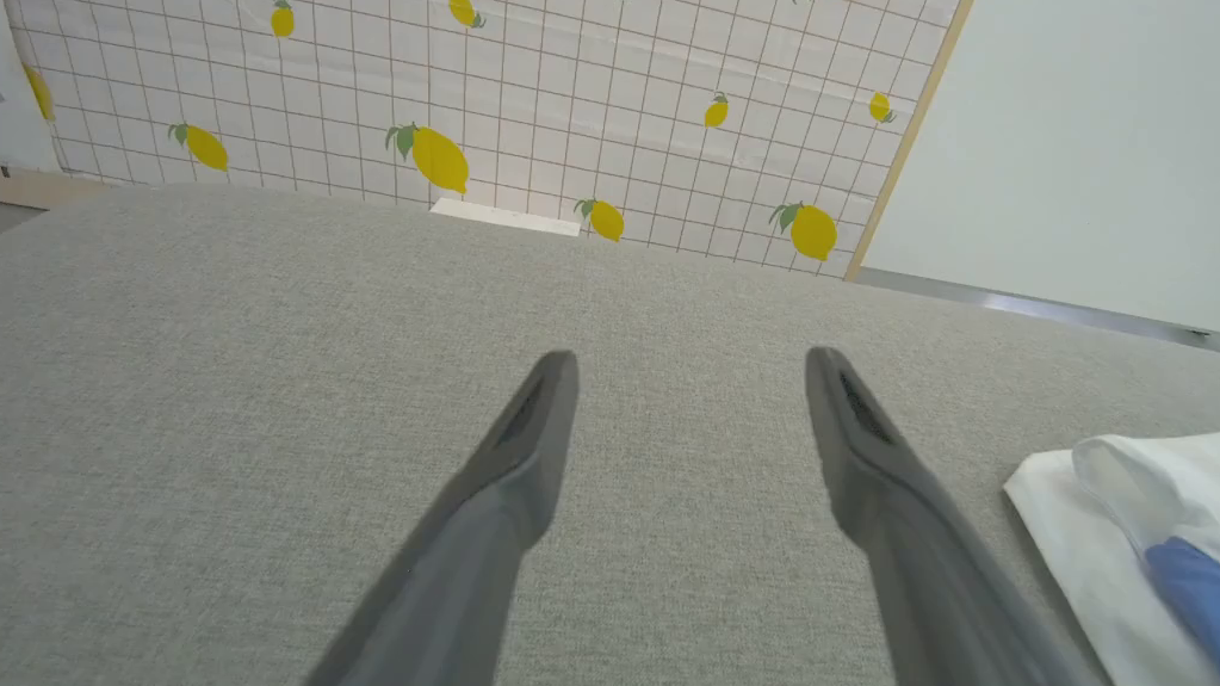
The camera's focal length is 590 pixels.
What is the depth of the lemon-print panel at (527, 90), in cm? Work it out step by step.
Real span ≈ 124.8 cm
Opposite edges: (43, 79), (917, 99)
Span in the image = √((917 − 43)² + (99 − 79)²) = 874 px
Depth = focal length × real span / span in the image = 590 × 124.8 / 874 = 84.2 cm
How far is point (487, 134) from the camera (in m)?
0.853
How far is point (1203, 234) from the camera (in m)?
1.153
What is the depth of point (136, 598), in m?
0.163
